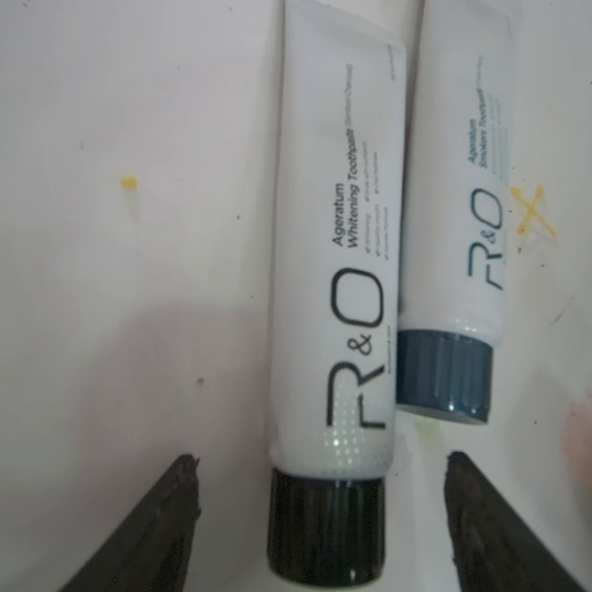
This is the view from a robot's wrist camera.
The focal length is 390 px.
Q: up/down in my cam frame to face the tube seen at x=343, y=104
A: up
Q: Would the tube seen at x=343, y=104 remain out ahead of the end effector after it moves 3.8 cm forward? Return a boolean.
A: true
Q: Exercise: find the lateral displacement from the fingertips to the tube seen at x=343, y=104. Use cm.
A: right: 0.4 cm
